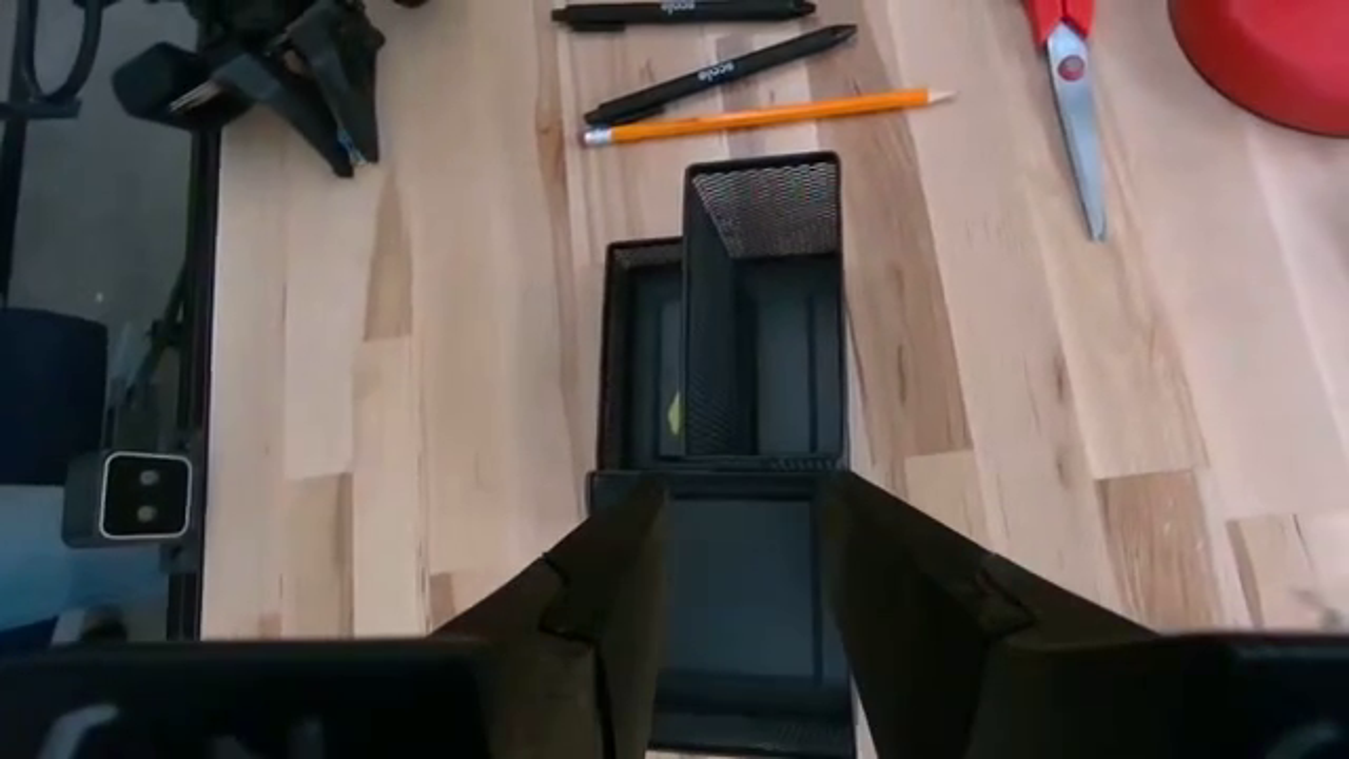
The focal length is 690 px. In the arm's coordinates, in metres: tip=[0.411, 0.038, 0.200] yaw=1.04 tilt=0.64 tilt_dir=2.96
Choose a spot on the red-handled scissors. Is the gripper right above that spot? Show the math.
Red-handled scissors: pixel (1061, 34)
Where the gripper would land: (828, 529)
Offset right in the image ≈ 0.117 m
Offset up in the image ≈ 0.221 m
Image right, in the arm's axes = (cos(yaw), sin(yaw)) = (cos(1.04), sin(1.04)) = (0.506, 0.862)
Image up, in the arm's axes = (-sin(yaw), cos(yaw)) = (-0.862, 0.506)
Move = offset right · image right + offset up · image up = 0.117 · (0.506, 0.862) + 0.221 · (-0.862, 0.506) = (-0.131, 0.213) m
Goal = tip + move = (0.411, 0.038) + (-0.131, 0.213) = (0.280, 0.251) m
Length of the move = √((-0.131)² + 0.213²) = 0.250 m
Lined up (within 0.02 m)? 0.250 ≥ 0.02, so no
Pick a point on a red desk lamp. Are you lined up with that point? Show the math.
Red desk lamp: pixel (1267, 45)
Where the gripper would land: (828, 529)
Offset right in the image ≈ 0.188 m
Offset up in the image ≈ 0.190 m
Image right, in the arm's axes = (cos(yaw), sin(yaw)) = (cos(1.04), sin(1.04)) = (0.506, 0.862)
Image up, in the arm's axes = (-sin(yaw), cos(yaw)) = (-0.862, 0.506)
Move = offset right · image right + offset up · image up = 0.188 · (0.506, 0.862) + 0.190 · (-0.862, 0.506) = (-0.069, 0.258) m
Goal = tip + move = (0.411, 0.038) + (-0.069, 0.258) = (0.342, 0.296) m
Length of the move = √((-0.069)² + 0.258²) = 0.267 m
Lined up (within 0.02 m)? 0.267 ≥ 0.02, so no
